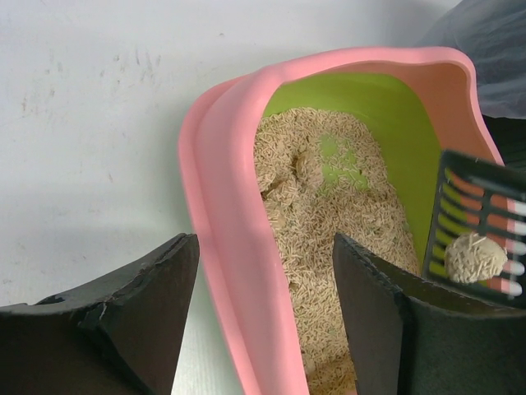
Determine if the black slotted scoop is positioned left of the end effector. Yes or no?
no
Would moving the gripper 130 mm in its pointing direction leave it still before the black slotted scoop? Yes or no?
no
